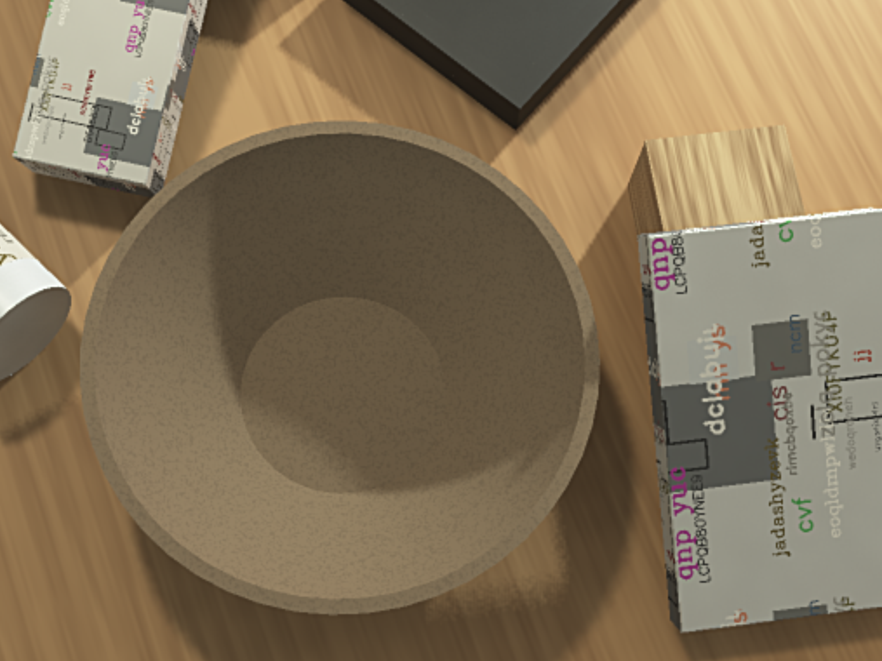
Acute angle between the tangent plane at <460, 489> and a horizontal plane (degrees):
43
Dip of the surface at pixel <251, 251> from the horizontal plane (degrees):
43
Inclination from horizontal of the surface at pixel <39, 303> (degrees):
90
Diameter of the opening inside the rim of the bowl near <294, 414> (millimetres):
160
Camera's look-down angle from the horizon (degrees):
70
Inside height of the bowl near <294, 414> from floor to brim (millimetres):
44
